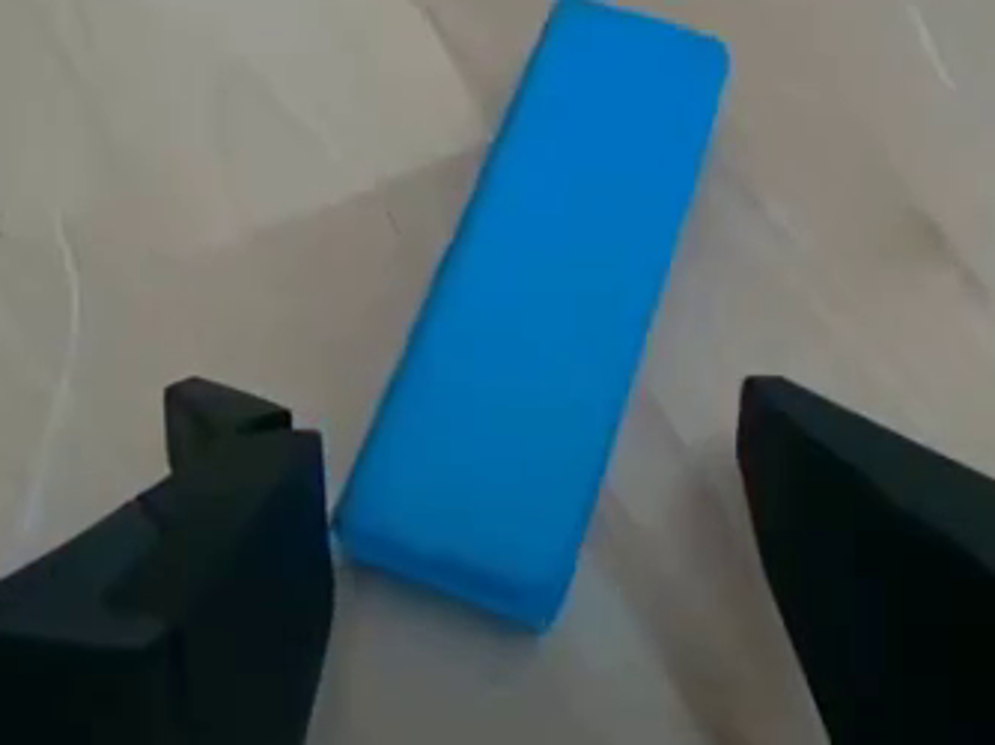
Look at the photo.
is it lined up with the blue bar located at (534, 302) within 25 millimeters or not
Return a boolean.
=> true
